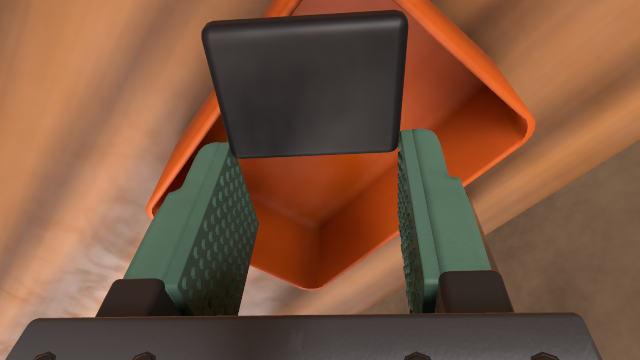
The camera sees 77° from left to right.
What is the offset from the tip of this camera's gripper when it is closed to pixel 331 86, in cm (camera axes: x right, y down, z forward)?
(0.2, -2.5, -2.9)

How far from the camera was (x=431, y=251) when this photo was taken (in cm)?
8.2

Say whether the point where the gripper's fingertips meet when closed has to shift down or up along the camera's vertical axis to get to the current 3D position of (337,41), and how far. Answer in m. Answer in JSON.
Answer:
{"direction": "up", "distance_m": 0.033}

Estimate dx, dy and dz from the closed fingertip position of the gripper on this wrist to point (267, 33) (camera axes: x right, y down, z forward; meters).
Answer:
(-0.013, -0.035, -0.038)

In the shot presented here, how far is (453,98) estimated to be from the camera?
19.1 cm

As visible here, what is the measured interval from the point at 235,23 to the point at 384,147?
0.05 metres

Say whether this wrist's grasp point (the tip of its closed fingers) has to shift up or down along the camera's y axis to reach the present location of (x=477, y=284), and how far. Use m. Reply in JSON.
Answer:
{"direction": "down", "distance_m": 0.018}

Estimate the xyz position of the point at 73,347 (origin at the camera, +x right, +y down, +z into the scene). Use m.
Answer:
(-0.042, 0.028, 0.068)

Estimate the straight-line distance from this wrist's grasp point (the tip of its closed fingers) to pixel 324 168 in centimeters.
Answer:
8.9

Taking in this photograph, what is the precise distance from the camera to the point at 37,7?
0.17 m

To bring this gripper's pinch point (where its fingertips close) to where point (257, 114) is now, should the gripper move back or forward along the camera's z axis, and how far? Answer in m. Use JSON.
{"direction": "back", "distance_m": 0.023}

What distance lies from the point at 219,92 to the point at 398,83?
0.05 m

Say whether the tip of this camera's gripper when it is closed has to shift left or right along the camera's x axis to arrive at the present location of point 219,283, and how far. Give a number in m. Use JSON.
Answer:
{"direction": "left", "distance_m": 0.027}

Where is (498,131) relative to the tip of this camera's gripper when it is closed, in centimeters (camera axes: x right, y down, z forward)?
(7.2, -2.0, 3.0)

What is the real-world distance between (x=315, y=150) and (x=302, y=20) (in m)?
0.04

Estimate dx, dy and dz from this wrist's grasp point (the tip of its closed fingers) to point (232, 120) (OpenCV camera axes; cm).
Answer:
(-2.4, -1.7, -2.2)

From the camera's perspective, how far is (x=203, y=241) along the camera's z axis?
0.10 meters

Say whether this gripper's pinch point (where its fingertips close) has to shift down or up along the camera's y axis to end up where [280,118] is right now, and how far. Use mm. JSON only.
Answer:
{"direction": "up", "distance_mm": 17}

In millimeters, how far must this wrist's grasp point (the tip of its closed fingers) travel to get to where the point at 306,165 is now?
89

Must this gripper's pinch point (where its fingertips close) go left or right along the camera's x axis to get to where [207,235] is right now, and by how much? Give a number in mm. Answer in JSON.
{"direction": "left", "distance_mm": 29}
